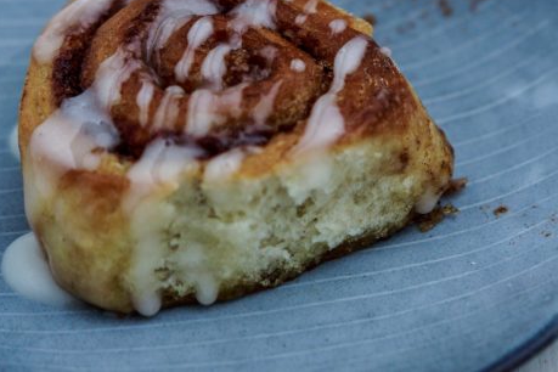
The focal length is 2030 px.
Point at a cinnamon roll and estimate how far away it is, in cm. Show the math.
Position in the image: (213, 130)
Opposite edges: (20, 134), (438, 130)
Size in pixels = √((438 − 20)² + (134 − 130)²) = 418 px
Physical size ≈ 9.3 cm
Depth = focal length × physical size / size in pixels = 2030 × 9.3 / 418 = 45.2 cm
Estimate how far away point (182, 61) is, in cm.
45.8
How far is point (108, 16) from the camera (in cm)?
48.0
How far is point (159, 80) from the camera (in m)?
0.46
